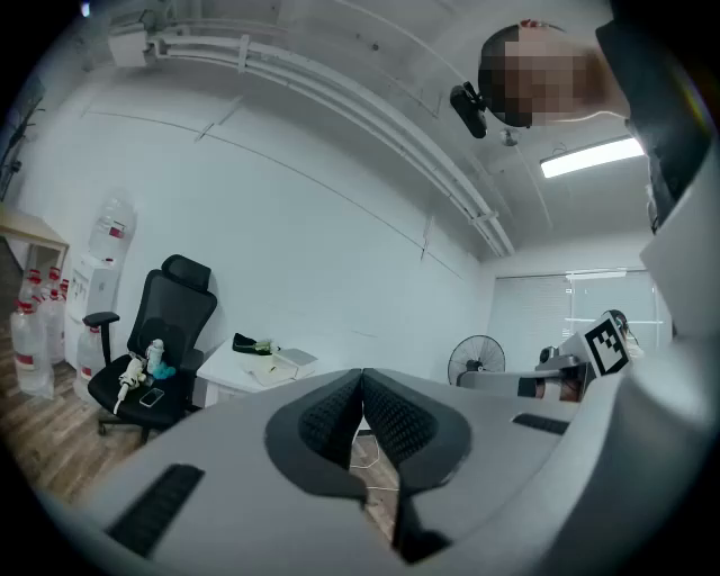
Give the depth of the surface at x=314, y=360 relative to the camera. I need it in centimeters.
about 102.2 centimeters
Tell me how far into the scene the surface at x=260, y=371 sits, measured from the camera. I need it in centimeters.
about 72.4 centimeters
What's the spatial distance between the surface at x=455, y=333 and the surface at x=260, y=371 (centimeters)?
about 231.5 centimeters
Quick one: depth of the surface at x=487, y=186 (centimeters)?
about 184.4 centimeters
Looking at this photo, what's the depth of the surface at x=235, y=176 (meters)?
about 1.034 meters
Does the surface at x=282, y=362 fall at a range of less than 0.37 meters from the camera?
no
